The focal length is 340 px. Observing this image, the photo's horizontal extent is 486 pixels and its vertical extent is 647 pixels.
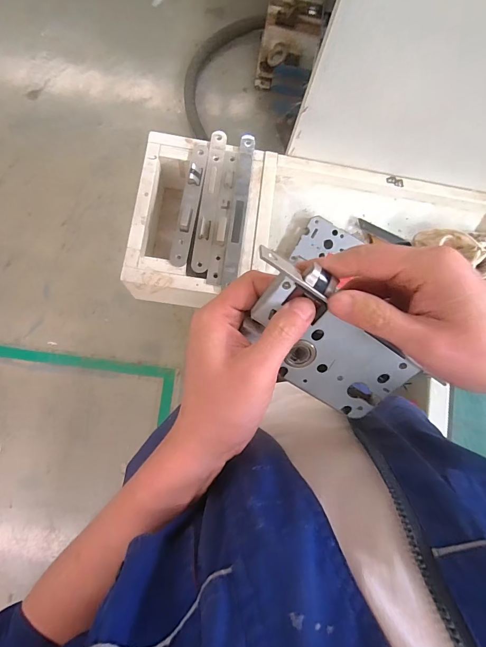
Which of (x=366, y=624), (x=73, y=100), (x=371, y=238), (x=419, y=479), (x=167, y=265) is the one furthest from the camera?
(x=73, y=100)

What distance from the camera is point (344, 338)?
23.9cm

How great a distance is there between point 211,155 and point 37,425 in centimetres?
156.6

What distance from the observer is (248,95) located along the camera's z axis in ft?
6.091

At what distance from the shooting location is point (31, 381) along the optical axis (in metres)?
1.573

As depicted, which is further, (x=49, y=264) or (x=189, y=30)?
(x=189, y=30)

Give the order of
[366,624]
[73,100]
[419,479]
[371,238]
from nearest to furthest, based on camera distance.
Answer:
[366,624] → [419,479] → [371,238] → [73,100]

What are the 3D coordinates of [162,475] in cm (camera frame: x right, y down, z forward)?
(-5.4, 10.1, 22.8)

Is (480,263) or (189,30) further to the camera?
(189,30)

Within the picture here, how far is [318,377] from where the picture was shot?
0.847 ft

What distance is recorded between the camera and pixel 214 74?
1.847 m

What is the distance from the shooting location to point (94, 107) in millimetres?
1677

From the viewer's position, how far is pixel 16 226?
5.290ft

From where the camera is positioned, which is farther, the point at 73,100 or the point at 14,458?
the point at 73,100

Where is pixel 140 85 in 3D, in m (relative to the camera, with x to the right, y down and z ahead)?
(-0.533, -1.234, 1.779)

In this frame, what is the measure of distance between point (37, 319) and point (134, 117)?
1089 mm

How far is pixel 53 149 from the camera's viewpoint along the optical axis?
1592mm

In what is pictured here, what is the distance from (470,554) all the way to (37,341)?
1.757m

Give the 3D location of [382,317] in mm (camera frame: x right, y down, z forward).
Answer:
(82, -4, 203)

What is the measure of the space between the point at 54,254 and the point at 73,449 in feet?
2.969

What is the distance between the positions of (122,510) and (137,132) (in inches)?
71.14

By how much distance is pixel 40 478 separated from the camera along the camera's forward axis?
4.944ft

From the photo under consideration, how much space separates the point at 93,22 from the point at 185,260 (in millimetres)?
2148
